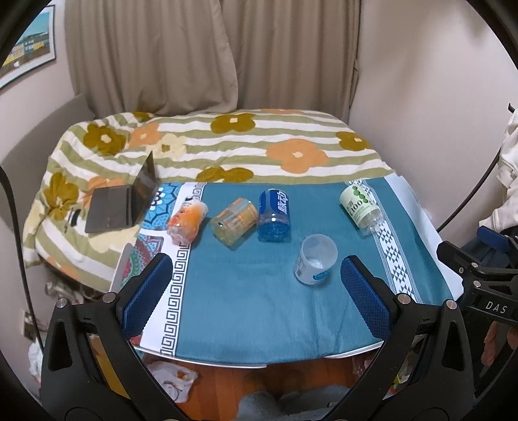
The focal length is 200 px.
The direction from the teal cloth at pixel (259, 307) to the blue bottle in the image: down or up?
up
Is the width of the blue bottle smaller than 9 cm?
yes
